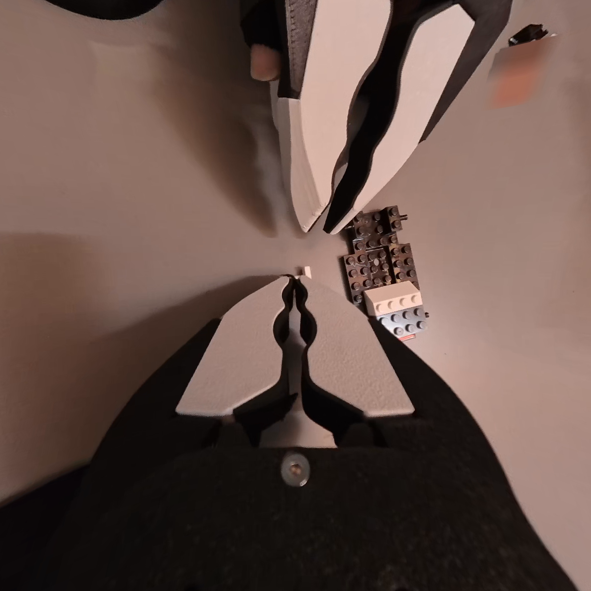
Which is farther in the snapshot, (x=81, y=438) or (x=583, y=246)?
(x=583, y=246)

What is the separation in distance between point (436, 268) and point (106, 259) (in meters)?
0.20

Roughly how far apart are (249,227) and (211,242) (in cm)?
2.4

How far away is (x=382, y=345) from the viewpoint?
3.31 inches

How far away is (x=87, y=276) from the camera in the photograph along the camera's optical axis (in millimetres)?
131

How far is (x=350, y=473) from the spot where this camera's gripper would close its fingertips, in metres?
0.10

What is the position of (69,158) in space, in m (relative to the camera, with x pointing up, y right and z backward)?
(0.073, -0.121, -0.132)

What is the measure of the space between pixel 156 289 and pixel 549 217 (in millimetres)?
287

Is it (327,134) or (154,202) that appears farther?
(154,202)

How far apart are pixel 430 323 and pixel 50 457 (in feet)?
0.75

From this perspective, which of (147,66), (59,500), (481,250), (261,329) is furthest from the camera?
(481,250)

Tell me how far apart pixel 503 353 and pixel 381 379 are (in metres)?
0.17

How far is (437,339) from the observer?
170 mm

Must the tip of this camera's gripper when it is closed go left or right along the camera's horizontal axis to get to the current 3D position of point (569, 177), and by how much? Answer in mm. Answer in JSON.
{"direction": "right", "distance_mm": 221}

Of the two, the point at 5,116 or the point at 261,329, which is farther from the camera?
the point at 5,116

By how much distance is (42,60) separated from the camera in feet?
0.43

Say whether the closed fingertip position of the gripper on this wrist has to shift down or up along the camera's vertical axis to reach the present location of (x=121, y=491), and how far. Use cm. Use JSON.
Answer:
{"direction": "down", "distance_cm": 4.7}

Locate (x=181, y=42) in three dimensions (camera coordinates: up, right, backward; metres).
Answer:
(0.149, -0.067, -0.146)

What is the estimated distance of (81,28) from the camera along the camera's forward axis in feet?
0.45

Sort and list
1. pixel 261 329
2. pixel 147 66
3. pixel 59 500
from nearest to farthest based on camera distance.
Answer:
1. pixel 261 329
2. pixel 59 500
3. pixel 147 66

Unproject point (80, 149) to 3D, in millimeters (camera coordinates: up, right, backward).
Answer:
(79, -116, -133)

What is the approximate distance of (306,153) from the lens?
0.10 m

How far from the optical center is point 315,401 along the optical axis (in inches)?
2.79

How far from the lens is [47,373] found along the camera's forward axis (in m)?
0.13

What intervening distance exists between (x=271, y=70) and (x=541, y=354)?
0.822ft

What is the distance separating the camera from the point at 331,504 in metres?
0.04

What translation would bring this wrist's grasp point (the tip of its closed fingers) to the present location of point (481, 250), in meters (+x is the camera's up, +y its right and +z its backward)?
(0.025, 0.135, -0.036)
